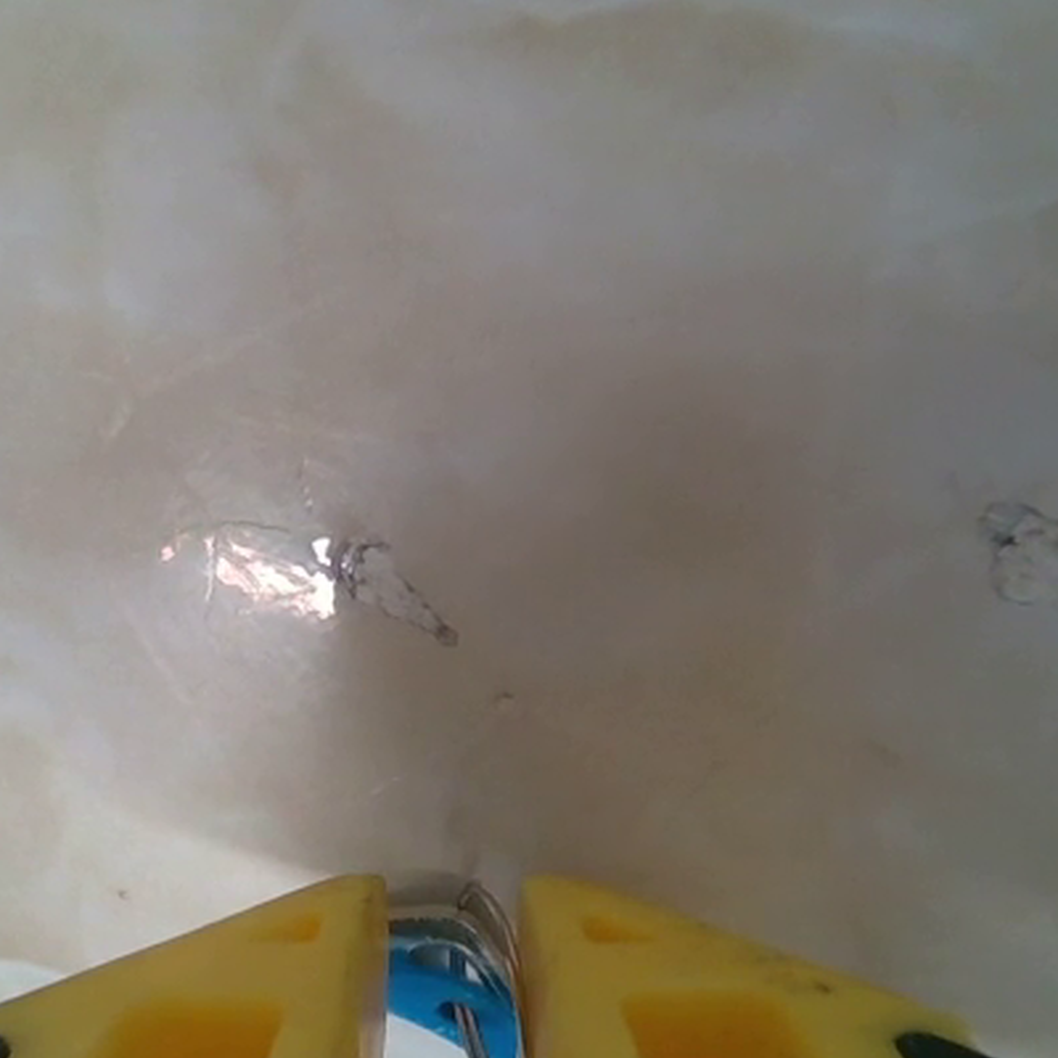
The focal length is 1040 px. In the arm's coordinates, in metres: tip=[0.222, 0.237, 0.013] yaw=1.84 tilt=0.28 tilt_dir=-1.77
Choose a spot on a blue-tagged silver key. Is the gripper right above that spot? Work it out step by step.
Blue-tagged silver key: pixel (443, 979)
Going straight down, the gripper lands at: (469, 886)
Gap right in the picture ≈ -0.001 m
Gap up in the picture ≈ -0.009 m
Picture right, in the arm's axes = (cos(yaw), sin(yaw)) = (cos(1.84), sin(1.84)) = (-0.266, 0.964)
Picture up, in the arm's axes = (-sin(yaw), cos(yaw)) = (-0.964, -0.266)
Move = gap right × picture right + gap up × picture up = -0.001 × (-0.266, 0.964) + (-0.009) × (-0.964, -0.266) = (0.009, 0.001) m
Target = tip + move = (0.222, 0.237) + (0.009, 0.001) = (0.231, 0.238) m
Distance to move = √(0.009² + 0.001²) = 0.009 m
Lined up (within 0.02 m)? 0.009 < 0.02, so yes
